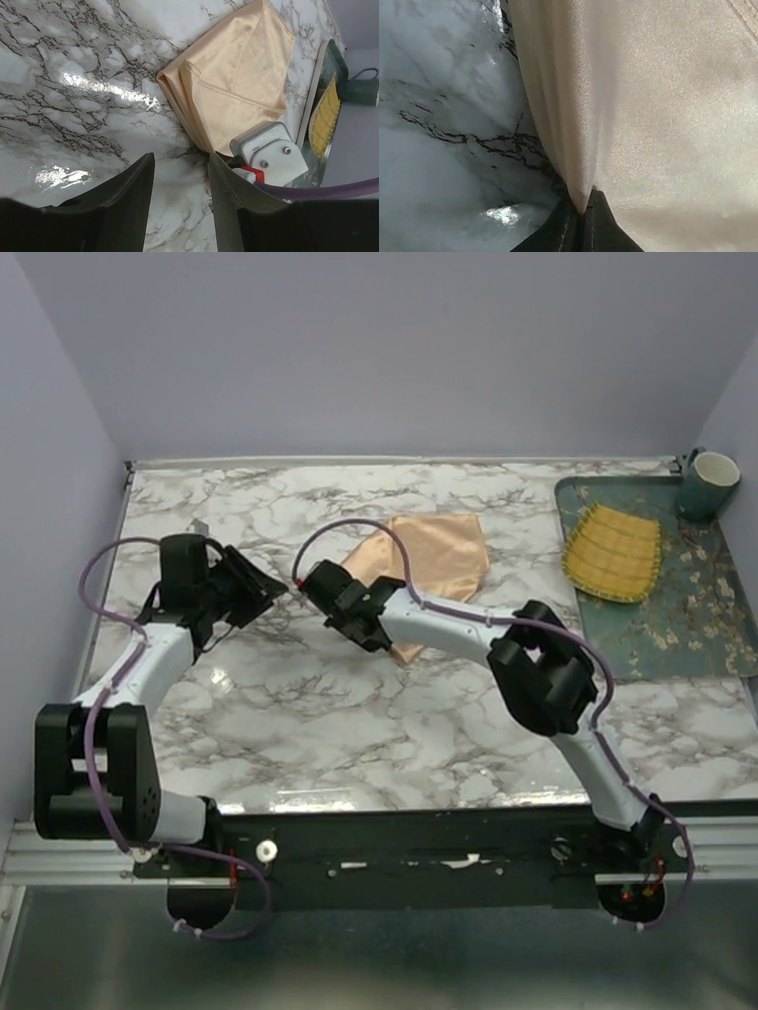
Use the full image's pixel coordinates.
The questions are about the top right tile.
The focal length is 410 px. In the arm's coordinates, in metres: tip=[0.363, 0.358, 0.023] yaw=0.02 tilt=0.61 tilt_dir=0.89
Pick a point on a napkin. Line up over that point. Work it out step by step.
Napkin: pixel (701, 83)
Going straight down, the gripper lands at: (576, 190)
Offset right in the image ~ 0.056 m
Offset up in the image ~ 0.036 m
Image right, in the arm's axes = (cos(yaw), sin(yaw)) = (cos(0.02), sin(0.02)) = (1.000, 0.020)
Image up, in the arm's axes = (-sin(yaw), cos(yaw)) = (-0.020, 1.000)
Move = offset right * image right + offset up * image up = 0.056 * (1.000, 0.020) + 0.036 * (-0.020, 1.000) = (0.055, 0.037) m
New position = tip + move = (0.363, 0.358) + (0.055, 0.037) = (0.418, 0.395) m
Distance to move = sqrt(0.055**2 + 0.037**2) = 0.066 m
Already lined up (within 0.02 m)? 0.066 >= 0.02, so no
